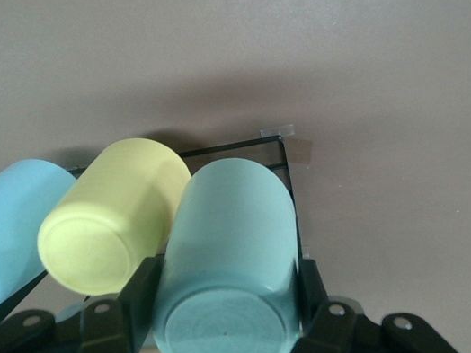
If the photo is revealed on screen with an upward wipe, which of the yellow cup at (111,223) or the blue cup at (226,304) shows up first? The blue cup
In the camera view, does sliding the yellow cup at (111,223) away from the blue cup at (226,304) mean moving it right or left? Left
To carry something from the yellow cup at (111,223) over to the blue cup at (226,304), which direction in the camera image does the arm travel, left or right? Right
